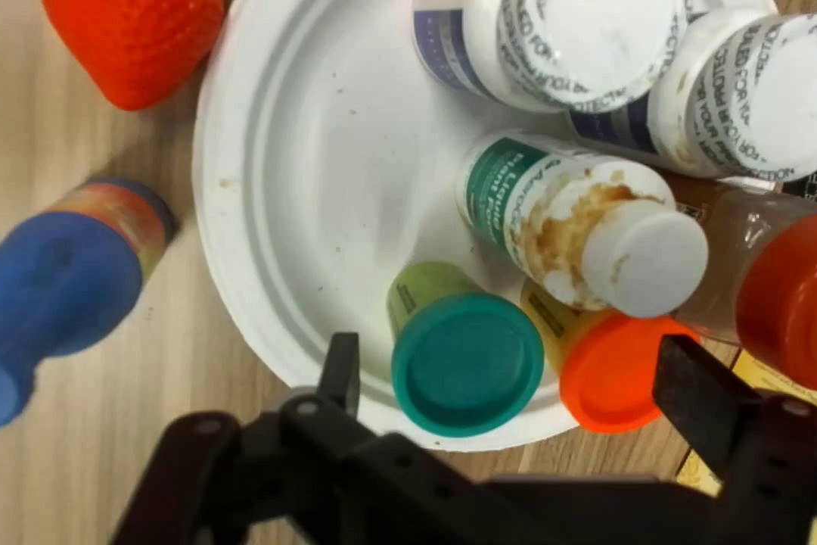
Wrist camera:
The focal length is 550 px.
Q: Across, is the teal-lidded jar near 467,362 bigger than 10 centimetres?
A: No
Q: Compute the depth of the teal-lidded jar near 467,362 in camera coordinates.
A: The teal-lidded jar near 467,362 sits 18.2 centimetres from the camera.
